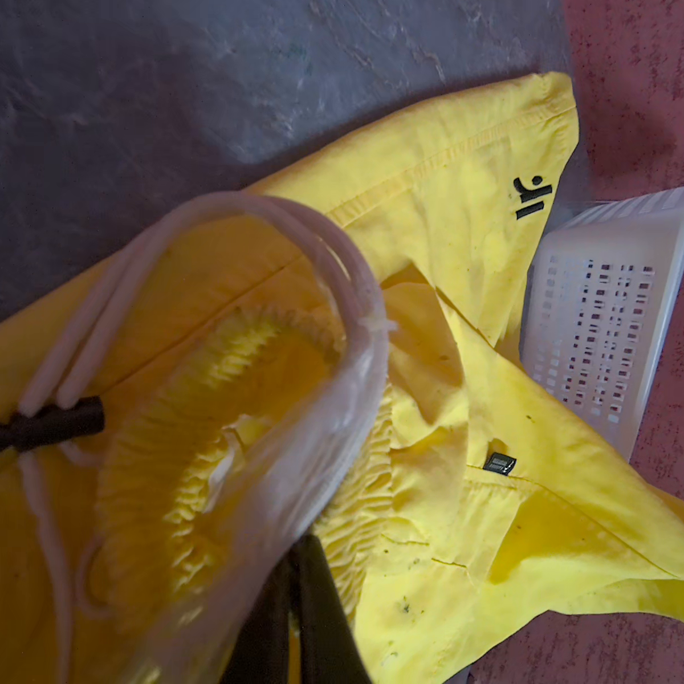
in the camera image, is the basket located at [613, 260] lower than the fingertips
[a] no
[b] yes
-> [a] no
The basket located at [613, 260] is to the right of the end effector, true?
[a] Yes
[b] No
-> [a] Yes
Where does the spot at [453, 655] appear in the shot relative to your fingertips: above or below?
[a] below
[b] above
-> [a] below
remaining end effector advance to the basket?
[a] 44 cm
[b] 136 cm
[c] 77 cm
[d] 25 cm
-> [d] 25 cm
